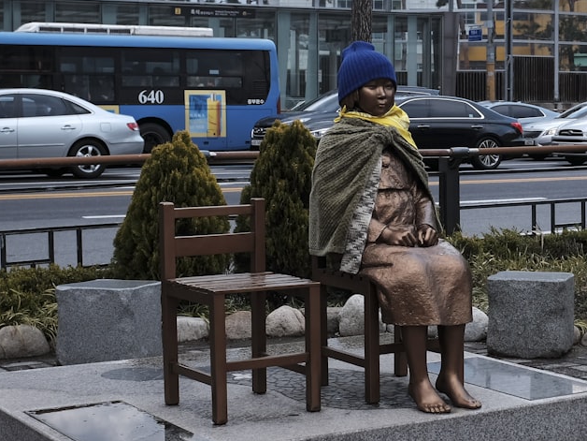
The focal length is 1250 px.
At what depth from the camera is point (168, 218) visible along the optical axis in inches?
219

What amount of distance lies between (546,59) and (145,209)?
36.6m

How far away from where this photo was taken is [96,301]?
7583 mm

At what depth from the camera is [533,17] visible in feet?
140

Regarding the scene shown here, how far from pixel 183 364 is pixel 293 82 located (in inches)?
1234

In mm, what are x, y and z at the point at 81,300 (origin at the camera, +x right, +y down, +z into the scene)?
(-1274, 479, 7595)

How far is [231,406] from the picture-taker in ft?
18.5

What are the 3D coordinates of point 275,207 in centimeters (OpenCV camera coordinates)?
(-13, -10, 924)

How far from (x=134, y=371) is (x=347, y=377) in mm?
1119

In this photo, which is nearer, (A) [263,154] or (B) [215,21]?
(A) [263,154]

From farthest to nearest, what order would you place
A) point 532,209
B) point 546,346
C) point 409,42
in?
point 409,42, point 532,209, point 546,346

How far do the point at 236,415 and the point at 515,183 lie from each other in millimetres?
14409

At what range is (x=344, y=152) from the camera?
572 cm

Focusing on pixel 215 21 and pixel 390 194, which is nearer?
pixel 390 194

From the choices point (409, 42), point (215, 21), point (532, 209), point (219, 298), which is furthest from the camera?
point (409, 42)

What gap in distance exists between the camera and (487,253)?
10.3m

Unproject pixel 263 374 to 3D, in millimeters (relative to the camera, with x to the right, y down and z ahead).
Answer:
(-143, 723, 5904)

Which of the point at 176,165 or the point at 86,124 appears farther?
the point at 86,124

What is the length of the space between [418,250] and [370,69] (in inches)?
34.0

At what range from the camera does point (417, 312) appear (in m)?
5.43

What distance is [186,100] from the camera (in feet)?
88.7

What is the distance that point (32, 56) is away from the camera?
83.9 ft

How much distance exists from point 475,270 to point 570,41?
1393 inches
